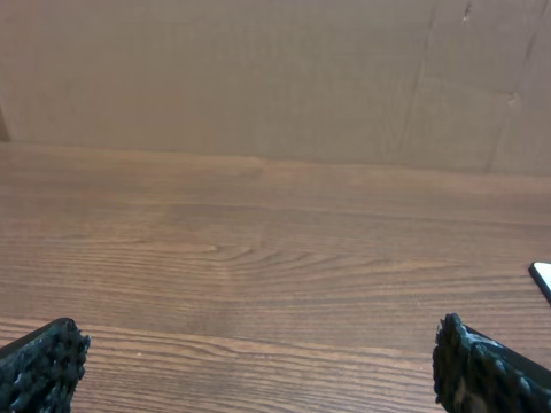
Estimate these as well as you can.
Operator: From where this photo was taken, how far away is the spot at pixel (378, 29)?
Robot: around 52.6 centimeters
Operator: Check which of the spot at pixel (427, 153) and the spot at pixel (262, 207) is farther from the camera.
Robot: the spot at pixel (427, 153)
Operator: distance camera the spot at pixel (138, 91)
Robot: around 58.5 centimeters
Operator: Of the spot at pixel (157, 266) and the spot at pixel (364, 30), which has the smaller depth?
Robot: the spot at pixel (157, 266)
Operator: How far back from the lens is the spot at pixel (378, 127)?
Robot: around 59.4 centimeters
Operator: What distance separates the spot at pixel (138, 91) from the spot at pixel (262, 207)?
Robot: around 29.2 centimeters
